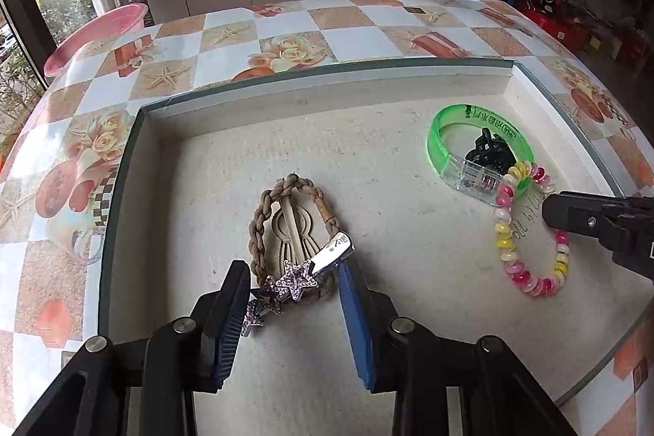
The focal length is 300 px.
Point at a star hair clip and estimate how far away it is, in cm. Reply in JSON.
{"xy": [300, 279], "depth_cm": 12.6}
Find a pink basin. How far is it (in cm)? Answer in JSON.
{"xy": [126, 18], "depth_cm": 79.5}
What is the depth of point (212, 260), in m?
0.145
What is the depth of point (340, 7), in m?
0.321
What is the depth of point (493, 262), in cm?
12.8
